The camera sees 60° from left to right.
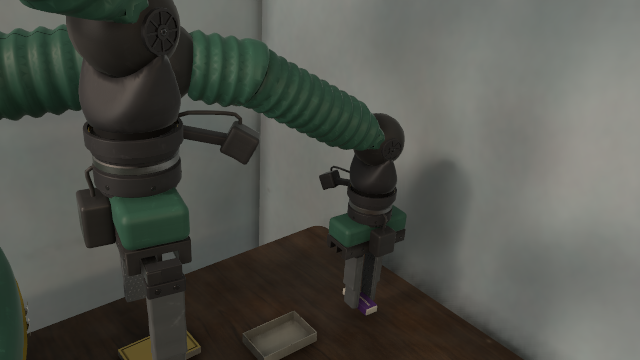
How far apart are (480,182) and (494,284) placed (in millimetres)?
162

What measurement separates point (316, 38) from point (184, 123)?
0.321 metres

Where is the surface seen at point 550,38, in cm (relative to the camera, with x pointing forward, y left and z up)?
(68.5, -28.7, 17.6)

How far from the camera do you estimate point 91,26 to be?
33.9 centimetres

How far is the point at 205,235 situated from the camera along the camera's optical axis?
126.6 cm

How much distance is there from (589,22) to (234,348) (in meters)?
0.632

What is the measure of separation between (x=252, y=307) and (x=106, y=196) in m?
0.515

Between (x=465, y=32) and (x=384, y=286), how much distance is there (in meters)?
0.439

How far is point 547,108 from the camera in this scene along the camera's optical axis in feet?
2.330

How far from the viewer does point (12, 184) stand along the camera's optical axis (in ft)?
3.106

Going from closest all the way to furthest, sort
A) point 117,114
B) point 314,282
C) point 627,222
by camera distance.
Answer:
point 117,114 < point 627,222 < point 314,282

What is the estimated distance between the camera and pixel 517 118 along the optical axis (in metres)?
0.747

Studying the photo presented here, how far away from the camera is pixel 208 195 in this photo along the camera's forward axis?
4.030ft

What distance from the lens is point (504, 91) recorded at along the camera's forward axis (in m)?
0.752

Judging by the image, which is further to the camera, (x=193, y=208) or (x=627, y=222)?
(x=193, y=208)

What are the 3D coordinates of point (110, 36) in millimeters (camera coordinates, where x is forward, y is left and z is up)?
(340, 129, 89)

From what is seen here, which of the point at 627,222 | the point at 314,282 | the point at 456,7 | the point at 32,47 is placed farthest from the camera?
the point at 314,282

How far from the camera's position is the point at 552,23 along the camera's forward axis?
2.226 ft

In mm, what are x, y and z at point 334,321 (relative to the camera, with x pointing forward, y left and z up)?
(861, -23, -221)

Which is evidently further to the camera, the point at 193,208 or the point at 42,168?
the point at 193,208

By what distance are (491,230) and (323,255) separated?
1.069ft

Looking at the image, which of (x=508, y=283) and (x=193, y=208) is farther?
(x=193, y=208)

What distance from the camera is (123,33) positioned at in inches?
13.37
